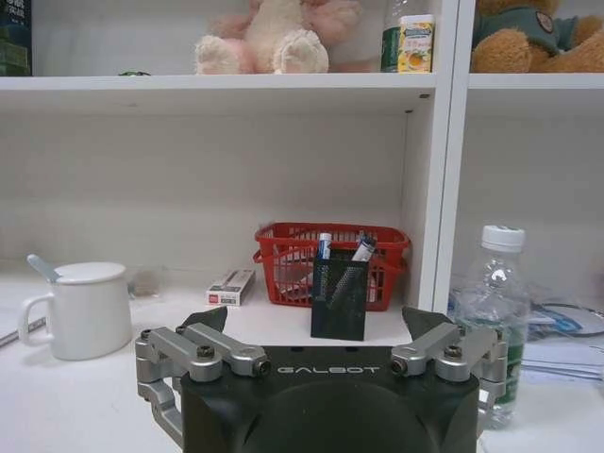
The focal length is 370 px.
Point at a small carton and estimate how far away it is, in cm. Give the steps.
Location: (229, 290)
Edge pixels: (209, 287), (250, 287)
Apparent span = 250 - 209 = 41 px
Actual span ≈ 7.1 cm
Depth = focal length · actual span / apparent span = 370 · 7.1 / 41 = 64.1 cm
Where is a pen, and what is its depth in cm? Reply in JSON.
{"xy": [39, 323], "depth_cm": 50.2}
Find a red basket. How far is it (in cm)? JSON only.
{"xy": [286, 254], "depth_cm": 57.4}
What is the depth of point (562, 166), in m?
0.67
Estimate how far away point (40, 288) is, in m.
0.66
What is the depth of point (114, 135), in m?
0.78
